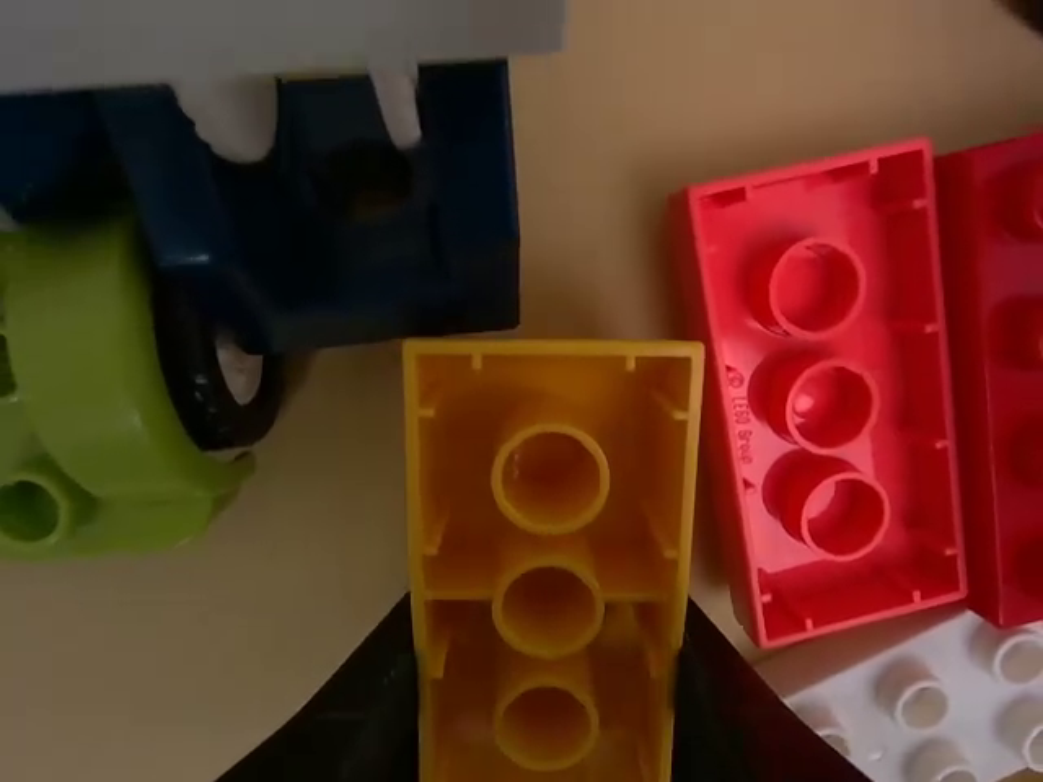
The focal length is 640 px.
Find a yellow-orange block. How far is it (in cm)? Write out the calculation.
Location: (548, 544)
Edges: (409, 561), (688, 561)
Apparent size = 688 - 409 = 279 px
Physical size ≈ 3.2 cm
Distance from the camera = focal length * physical size / apparent size = 640 * 3.2 / 279 = 7.3 cm
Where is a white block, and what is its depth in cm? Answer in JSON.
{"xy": [911, 704], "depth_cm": 9.8}
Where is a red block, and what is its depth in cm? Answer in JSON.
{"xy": [831, 393], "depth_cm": 9.1}
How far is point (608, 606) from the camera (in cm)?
8.2
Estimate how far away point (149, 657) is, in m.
0.097
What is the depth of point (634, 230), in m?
0.090
